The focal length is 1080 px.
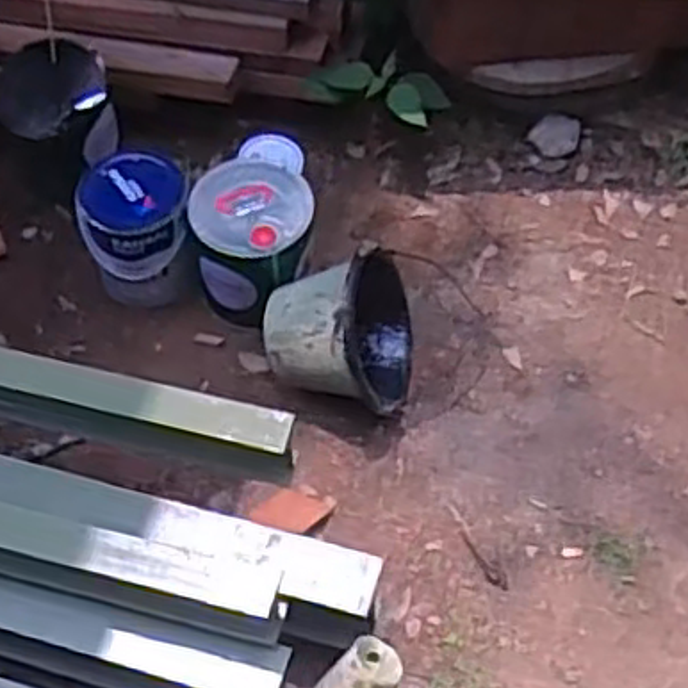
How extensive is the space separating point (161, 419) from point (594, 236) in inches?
35.54

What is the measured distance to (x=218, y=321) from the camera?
5.680 feet

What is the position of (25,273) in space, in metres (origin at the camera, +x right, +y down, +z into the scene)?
(-0.543, -0.119, 1.841)

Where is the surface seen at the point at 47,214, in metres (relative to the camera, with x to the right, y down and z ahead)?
(-0.517, -0.223, 1.884)

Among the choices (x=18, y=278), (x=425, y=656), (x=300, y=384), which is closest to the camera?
(x=425, y=656)

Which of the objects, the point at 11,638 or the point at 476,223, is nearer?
the point at 11,638

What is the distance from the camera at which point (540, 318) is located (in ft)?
5.80

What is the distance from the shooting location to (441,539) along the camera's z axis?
154.6cm

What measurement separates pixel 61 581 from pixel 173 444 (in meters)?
0.33

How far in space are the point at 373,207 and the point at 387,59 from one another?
24.8 cm

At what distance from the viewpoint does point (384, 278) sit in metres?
1.73

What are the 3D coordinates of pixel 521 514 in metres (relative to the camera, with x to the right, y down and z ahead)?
(0.261, 0.251, 1.575)

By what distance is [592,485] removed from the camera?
159.9cm

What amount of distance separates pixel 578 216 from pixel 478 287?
9.25 inches

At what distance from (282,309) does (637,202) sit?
0.70 m

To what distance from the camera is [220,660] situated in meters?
1.26

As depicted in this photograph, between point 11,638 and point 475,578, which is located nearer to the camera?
point 11,638

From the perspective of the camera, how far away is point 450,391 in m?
1.70

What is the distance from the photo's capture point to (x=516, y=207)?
1896 millimetres

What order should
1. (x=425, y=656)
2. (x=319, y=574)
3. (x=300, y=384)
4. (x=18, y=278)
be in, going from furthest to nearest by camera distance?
(x=18, y=278) → (x=300, y=384) → (x=425, y=656) → (x=319, y=574)

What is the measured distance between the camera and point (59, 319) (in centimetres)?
176.3

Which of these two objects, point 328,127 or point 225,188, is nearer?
point 225,188

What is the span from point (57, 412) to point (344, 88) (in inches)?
29.84
